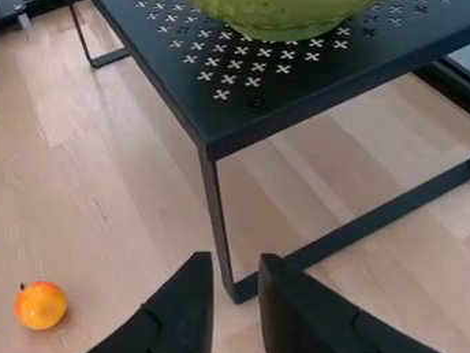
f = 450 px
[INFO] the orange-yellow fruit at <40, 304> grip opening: 33 mm.
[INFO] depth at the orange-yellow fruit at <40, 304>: 287 mm.
